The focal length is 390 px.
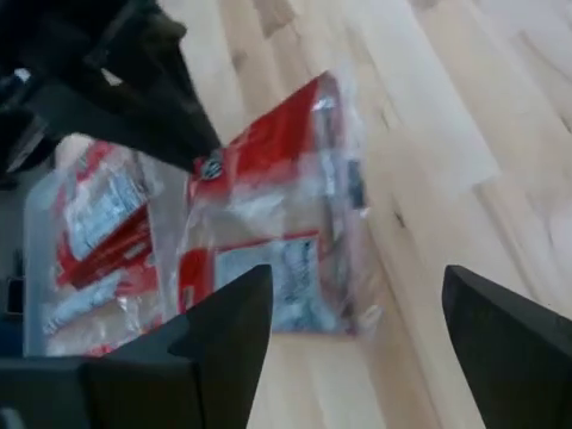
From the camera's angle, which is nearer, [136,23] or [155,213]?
[136,23]

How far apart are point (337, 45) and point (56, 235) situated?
335 millimetres

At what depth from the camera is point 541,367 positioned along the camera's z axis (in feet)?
0.20

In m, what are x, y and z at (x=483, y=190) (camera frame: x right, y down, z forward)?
(0.127, -0.016, 0.238)

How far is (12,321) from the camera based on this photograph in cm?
45.2

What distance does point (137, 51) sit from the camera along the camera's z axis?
18.3 centimetres

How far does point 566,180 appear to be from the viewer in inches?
8.36

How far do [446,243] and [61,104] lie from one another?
0.22 meters

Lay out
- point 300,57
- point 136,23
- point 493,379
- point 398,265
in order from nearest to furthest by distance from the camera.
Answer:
point 493,379 < point 136,23 < point 398,265 < point 300,57

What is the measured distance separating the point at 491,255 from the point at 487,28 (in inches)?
6.39

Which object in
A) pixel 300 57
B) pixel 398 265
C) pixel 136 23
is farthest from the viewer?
pixel 300 57

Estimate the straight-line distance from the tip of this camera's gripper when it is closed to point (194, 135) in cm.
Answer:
12.6

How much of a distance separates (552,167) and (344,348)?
17.7cm

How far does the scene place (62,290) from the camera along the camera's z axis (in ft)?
1.28

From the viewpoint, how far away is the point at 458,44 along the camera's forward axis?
0.890 ft

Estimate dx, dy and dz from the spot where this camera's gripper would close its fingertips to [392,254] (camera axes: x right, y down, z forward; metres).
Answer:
(0.053, 0.009, 0.155)

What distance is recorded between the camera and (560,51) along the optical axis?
23.0 cm

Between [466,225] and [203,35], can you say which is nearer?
[466,225]

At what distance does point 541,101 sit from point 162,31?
0.23 meters

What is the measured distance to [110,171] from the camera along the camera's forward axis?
14.62 inches

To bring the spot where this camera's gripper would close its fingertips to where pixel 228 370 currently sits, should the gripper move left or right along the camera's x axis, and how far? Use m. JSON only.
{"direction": "left", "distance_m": 0.031}

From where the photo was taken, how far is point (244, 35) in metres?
0.41

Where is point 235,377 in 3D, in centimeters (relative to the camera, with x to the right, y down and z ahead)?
(-1.0, 3.2, 7.6)

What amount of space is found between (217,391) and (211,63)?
1.361 ft

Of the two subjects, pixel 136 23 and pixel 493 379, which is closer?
pixel 493 379

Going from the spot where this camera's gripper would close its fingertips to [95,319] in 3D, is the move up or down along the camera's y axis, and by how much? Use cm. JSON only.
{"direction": "down", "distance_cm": 7.2}

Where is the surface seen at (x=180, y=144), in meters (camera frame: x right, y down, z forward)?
(-0.051, -0.034, 0.196)
